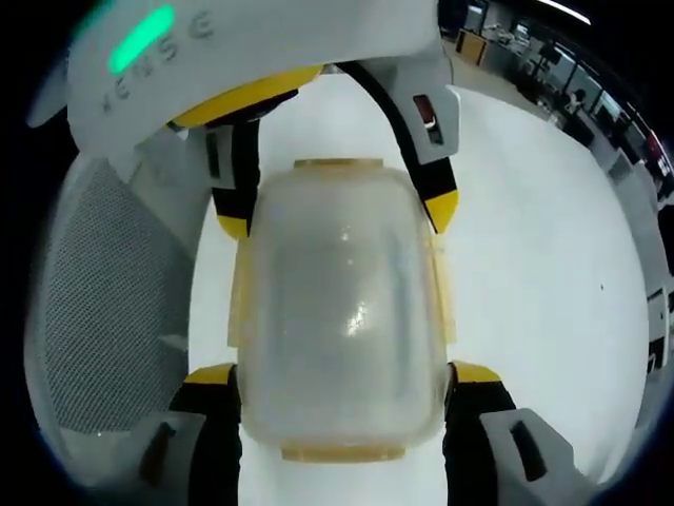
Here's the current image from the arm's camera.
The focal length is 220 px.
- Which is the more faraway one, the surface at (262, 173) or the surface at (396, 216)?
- the surface at (262, 173)
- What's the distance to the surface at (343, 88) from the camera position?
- about 32.0 centimetres
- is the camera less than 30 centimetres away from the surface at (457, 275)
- yep
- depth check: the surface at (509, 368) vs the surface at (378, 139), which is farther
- the surface at (378, 139)
